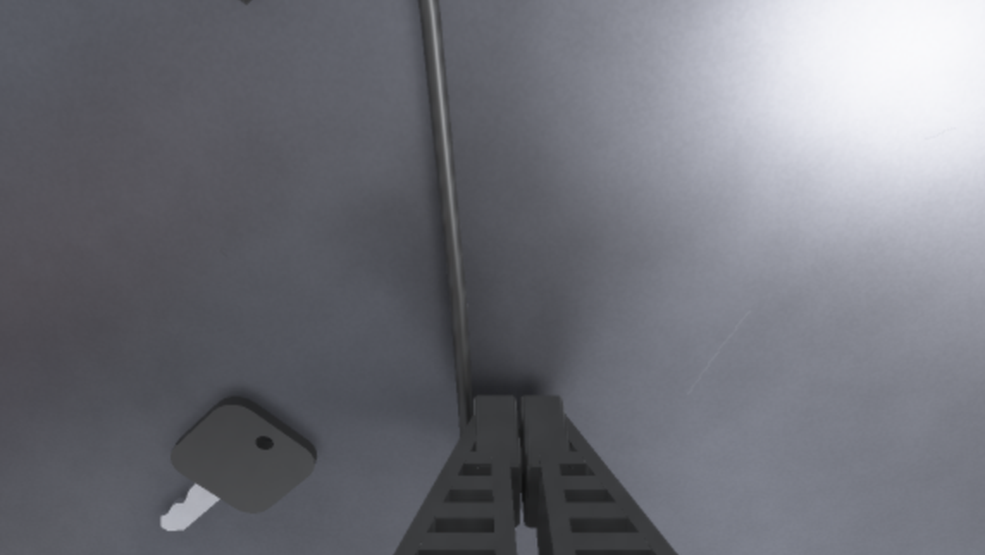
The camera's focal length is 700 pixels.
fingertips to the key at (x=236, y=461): 64 millimeters
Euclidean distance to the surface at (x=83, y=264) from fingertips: 93 millimeters
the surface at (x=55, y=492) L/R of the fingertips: left
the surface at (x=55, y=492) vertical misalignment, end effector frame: down 25 millimeters
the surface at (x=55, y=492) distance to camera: 167 millimeters
